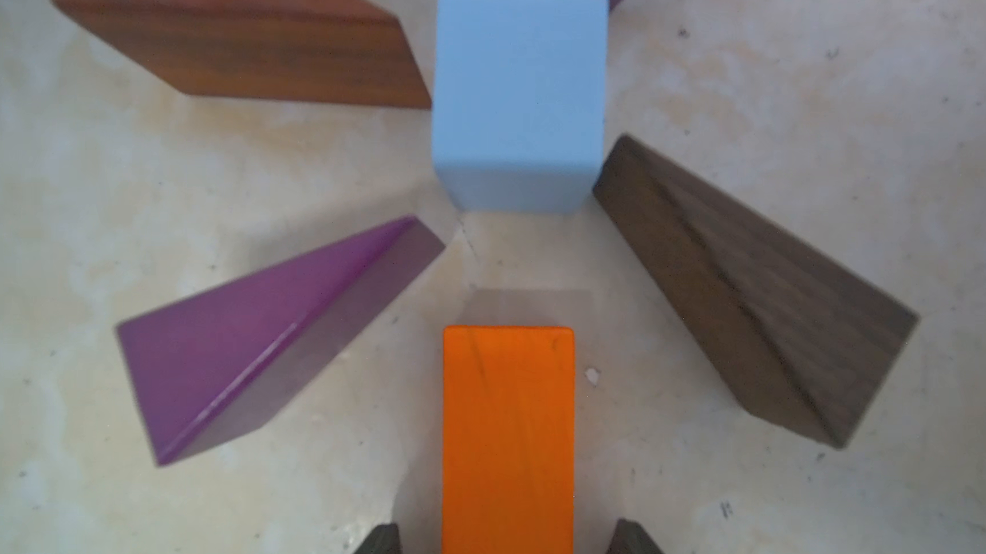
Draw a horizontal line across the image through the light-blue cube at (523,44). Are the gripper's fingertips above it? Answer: no
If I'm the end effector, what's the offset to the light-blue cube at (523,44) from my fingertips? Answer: right: 0.2 cm, up: 9.7 cm and forward: 2.1 cm
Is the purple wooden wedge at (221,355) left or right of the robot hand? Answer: left
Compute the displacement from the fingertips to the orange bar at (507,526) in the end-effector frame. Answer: left: 0.1 cm, up: 1.8 cm and back: 1.1 cm
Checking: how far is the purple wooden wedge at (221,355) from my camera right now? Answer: approximately 7.2 cm
